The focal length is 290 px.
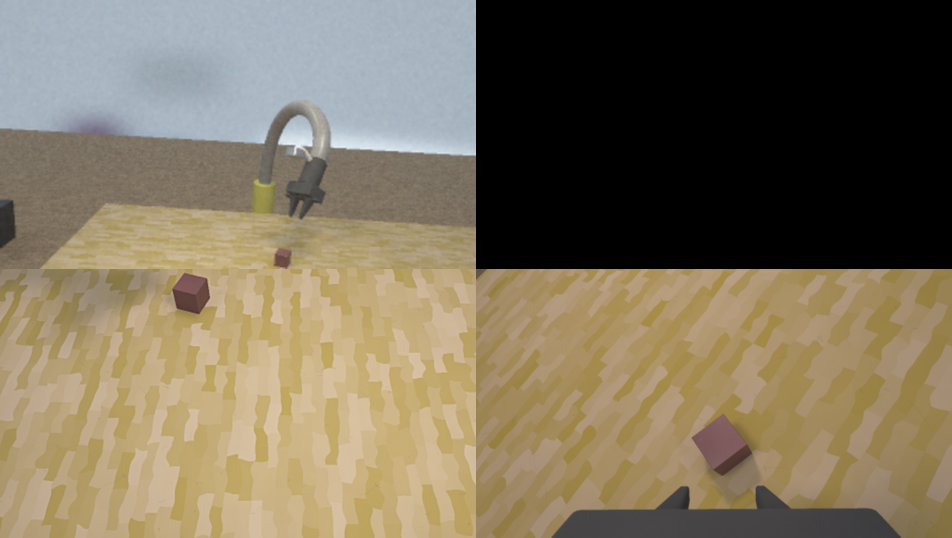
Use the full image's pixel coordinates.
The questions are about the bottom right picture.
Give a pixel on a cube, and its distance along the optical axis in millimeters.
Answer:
(721, 445), 238 millimeters

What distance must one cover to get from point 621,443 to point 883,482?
0.807 feet

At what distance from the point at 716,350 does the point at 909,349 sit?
18.6 centimetres

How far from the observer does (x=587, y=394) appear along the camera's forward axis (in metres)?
0.339

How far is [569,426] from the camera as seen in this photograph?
32.8 cm

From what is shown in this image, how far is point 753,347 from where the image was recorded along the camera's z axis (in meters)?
0.306

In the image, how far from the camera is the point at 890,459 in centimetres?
23.5

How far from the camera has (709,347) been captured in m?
0.321

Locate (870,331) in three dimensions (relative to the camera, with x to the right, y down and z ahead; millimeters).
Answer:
(154, -71, 280)

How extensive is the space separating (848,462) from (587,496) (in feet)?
0.818

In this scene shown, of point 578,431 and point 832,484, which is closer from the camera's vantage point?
point 832,484

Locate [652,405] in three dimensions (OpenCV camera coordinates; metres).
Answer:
(-0.067, 0.003, 0.310)

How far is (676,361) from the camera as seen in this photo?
0.325 m

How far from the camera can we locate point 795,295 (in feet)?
1.044

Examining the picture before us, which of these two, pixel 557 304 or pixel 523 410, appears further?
pixel 557 304

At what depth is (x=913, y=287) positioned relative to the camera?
0.286 metres

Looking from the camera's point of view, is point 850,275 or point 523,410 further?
point 523,410

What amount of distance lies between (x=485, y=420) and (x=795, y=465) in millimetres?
381
